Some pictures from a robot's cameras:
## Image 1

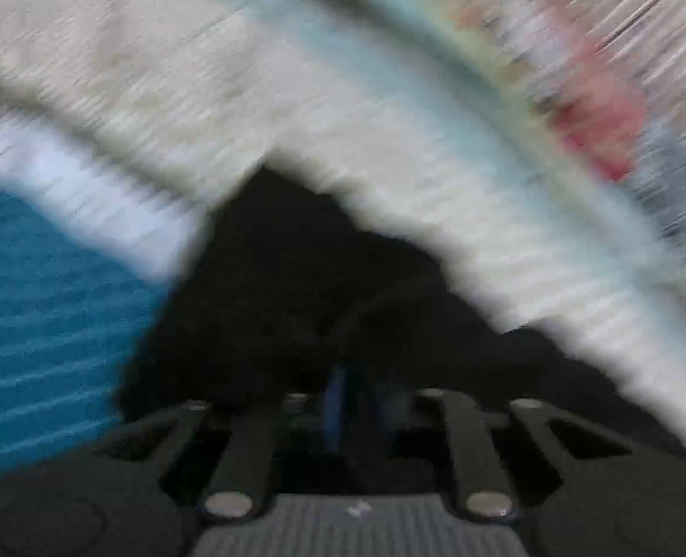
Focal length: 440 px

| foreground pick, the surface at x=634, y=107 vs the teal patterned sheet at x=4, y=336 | the teal patterned sheet at x=4, y=336 |
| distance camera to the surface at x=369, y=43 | 0.46 m |
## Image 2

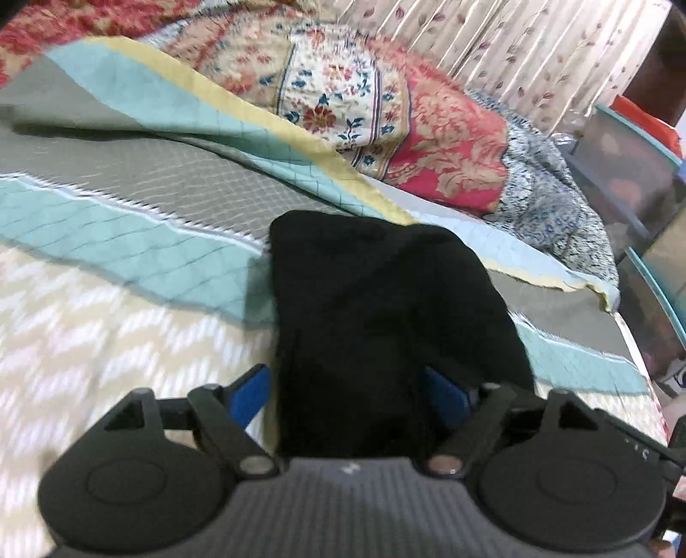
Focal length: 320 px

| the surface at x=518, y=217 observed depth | 0.50 m |
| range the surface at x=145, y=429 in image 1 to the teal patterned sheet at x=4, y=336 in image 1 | 0.10 m |
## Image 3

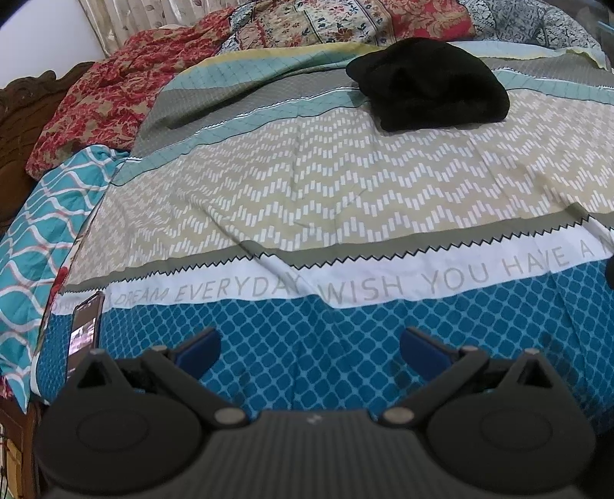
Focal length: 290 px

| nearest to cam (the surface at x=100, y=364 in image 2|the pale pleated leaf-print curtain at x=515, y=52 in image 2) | the surface at x=100, y=364 in image 2 |
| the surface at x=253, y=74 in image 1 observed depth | 0.29 m |
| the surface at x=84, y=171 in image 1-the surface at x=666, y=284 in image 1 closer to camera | the surface at x=84, y=171 in image 1 |
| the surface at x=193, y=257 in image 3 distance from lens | 0.27 m |
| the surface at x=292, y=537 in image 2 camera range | 0.04 m |
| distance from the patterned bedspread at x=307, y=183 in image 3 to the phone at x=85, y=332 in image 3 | 0.33 m |
